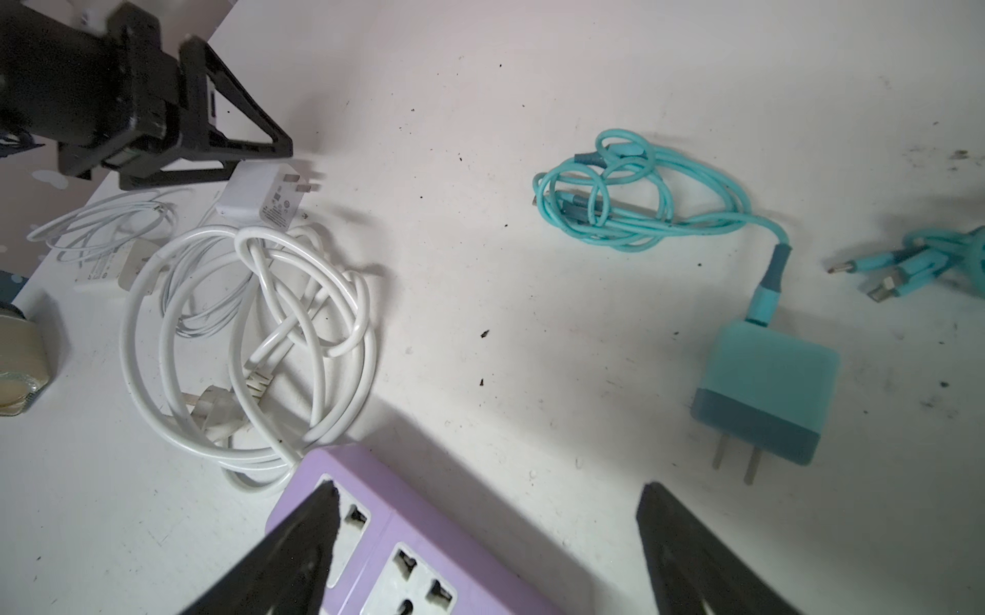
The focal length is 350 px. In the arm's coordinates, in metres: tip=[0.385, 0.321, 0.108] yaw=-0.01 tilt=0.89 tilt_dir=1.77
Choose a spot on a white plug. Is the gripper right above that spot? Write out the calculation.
White plug: at (264, 190)
Going straight down, the gripper lands at: (537, 482)
Gap right in the picture: about -0.191 m
Gap up in the picture: about 0.182 m
Picture right, in the arm's axes = (cos(yaw), sin(yaw)) = (cos(-0.01), sin(-0.01)) = (1.000, -0.010)
Picture up, in the arm's axes = (-sin(yaw), cos(yaw)) = (0.010, 1.000)
Move = gap right * picture right + gap up * picture up = -0.191 * (1.000, -0.010) + 0.182 * (0.010, 1.000) = (-0.189, 0.184) m
New position = tip + move = (0.385, 0.321) + (-0.189, 0.184) = (0.196, 0.505) m
Distance to move = sqrt((-0.189)^2 + 0.184^2) = 0.264 m
Lined up (within 0.02 m)? 0.264 >= 0.02, so no
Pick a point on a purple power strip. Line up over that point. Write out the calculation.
Purple power strip: at (405, 524)
Going straight down, the gripper lands at: (537, 482)
Gap right in the picture: about -0.056 m
Gap up in the picture: about -0.016 m
Picture right, in the arm's axes = (cos(yaw), sin(yaw)) = (cos(-0.01), sin(-0.01)) = (1.000, -0.010)
Picture up, in the arm's axes = (-sin(yaw), cos(yaw)) = (0.010, 1.000)
Move = gap right * picture right + gap up * picture up = -0.056 * (1.000, -0.010) + (-0.016) * (0.010, 1.000) = (-0.056, -0.015) m
New position = tip + move = (0.385, 0.321) + (-0.056, -0.015) = (0.329, 0.306) m
Distance to move = sqrt((-0.056)^2 + (-0.015)^2) = 0.058 m
Lined up before moving (within 0.02 m)? 0.058 >= 0.02, so no
